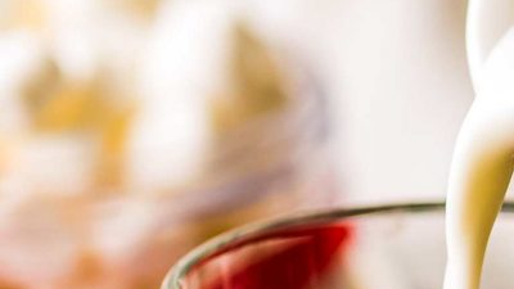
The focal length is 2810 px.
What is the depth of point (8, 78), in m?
0.466
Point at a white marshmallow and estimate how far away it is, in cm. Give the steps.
Location: (207, 52)
Edge pixels: (156, 13), (276, 102)
Span in pixels = sqrt((276 - 156)^2 + (102 - 13)^2) = 149 px
Real span ≈ 2.6 cm
Distance from the camera = focal length * real span / span in pixels = 2810 * 2.6 / 149 = 49.0 cm
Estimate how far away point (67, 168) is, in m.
0.464
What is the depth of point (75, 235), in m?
0.453
